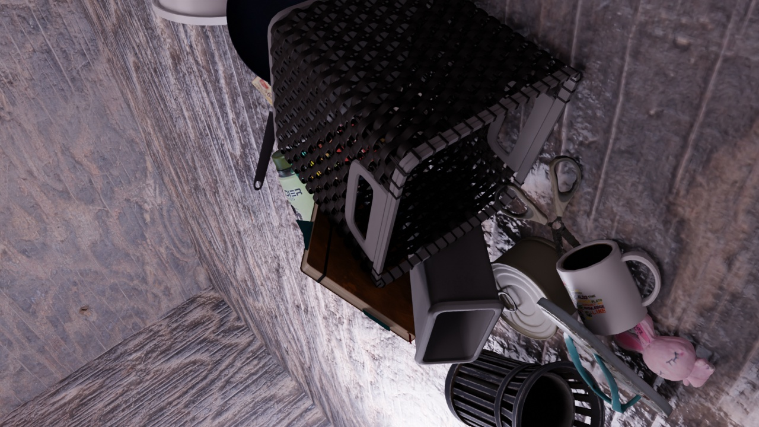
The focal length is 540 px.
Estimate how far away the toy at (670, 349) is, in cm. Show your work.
Opposite edges: (634, 327), (705, 382)
Real size across the line of sight: about 10.9 cm
Size in the image = sqrt((705 - 634)^2 + (382 - 327)^2) = 90 px
Depth = focal length * real size / size in the image = 540 * 10.9 / 90 = 65.4 cm
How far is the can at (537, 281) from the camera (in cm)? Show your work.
Opposite edges: (517, 242), (547, 339)
Real size across the line of sight: about 14.2 cm
Size in the image = sqrt((547 - 517)^2 + (339 - 242)^2) = 102 px
Depth = focal length * real size / size in the image = 540 * 14.2 / 102 = 75.2 cm
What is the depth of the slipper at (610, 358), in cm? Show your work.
Opposite edges: (541, 297), (668, 416)
Real size across the line of sight: about 22.0 cm
Size in the image = sqrt((668 - 541)^2 + (416 - 297)^2) = 174 px
Depth = focal length * real size / size in the image = 540 * 22.0 / 174 = 68.3 cm
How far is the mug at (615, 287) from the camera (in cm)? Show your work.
Opposite edges: (588, 242), (631, 328)
Real size across the line of sight: about 11.5 cm
Size in the image = sqrt((631 - 588)^2 + (328 - 242)^2) = 96 px
Depth = focal length * real size / size in the image = 540 * 11.5 / 96 = 64.7 cm
